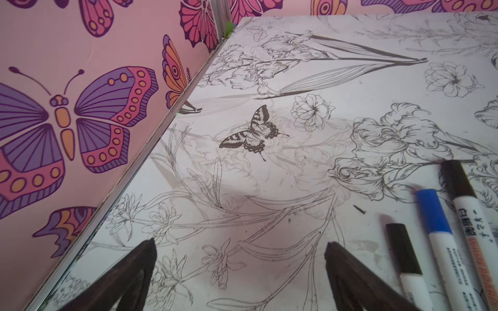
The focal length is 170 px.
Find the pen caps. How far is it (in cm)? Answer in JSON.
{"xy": [403, 249], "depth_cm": 13.8}
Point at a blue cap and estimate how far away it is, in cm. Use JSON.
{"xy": [434, 211], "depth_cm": 14.6}
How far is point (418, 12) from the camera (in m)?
0.307
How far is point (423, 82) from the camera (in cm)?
22.9
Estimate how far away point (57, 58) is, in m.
0.203
